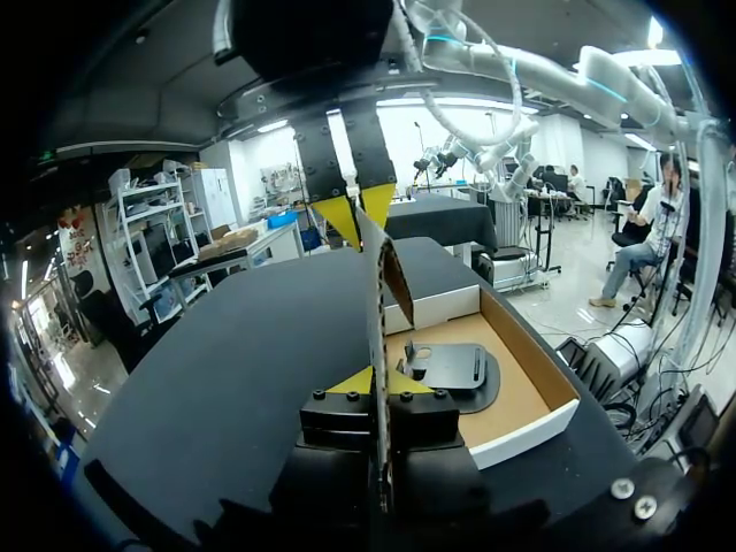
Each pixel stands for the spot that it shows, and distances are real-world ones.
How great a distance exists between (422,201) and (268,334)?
4.548ft

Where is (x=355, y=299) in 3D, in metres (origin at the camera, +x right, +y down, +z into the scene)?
(-0.039, 0.026, 0.421)

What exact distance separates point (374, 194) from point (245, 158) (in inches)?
213.28

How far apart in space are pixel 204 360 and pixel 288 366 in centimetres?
16.8

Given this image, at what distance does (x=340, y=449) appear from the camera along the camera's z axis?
2.57 inches

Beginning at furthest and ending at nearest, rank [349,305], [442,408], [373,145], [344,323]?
[349,305]
[344,323]
[373,145]
[442,408]

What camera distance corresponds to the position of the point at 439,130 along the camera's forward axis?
13.450 feet

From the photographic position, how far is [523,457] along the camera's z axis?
5.01 inches

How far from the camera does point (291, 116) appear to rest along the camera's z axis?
109 millimetres

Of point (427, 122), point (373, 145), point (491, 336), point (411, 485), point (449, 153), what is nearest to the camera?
point (411, 485)

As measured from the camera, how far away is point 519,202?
1.618 meters

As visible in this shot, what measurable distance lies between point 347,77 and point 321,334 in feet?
1.026

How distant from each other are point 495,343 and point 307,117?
11.08 inches

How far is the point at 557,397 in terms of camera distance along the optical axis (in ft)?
0.485

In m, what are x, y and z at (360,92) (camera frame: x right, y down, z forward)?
(-0.010, -0.109, 0.105)

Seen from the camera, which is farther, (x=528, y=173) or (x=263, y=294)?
(x=528, y=173)

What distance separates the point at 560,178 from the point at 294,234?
15.180ft

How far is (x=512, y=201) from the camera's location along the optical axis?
1615 mm

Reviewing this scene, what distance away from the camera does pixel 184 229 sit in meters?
2.627

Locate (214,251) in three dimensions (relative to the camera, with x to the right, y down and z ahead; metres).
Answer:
(-1.001, -0.203, 1.224)

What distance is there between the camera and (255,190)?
4.311 meters

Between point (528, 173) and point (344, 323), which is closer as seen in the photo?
point (344, 323)

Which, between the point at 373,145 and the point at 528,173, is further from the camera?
the point at 528,173
